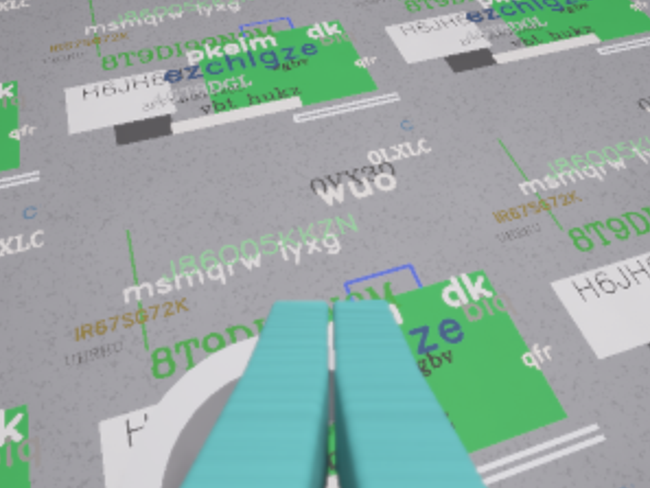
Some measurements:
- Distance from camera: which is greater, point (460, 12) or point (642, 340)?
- point (460, 12)
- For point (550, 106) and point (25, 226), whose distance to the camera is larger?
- point (550, 106)
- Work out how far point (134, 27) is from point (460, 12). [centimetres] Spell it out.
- twenty-one centimetres
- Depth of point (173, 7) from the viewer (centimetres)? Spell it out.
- thirty-nine centimetres
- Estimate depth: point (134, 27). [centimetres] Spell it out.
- thirty-eight centimetres
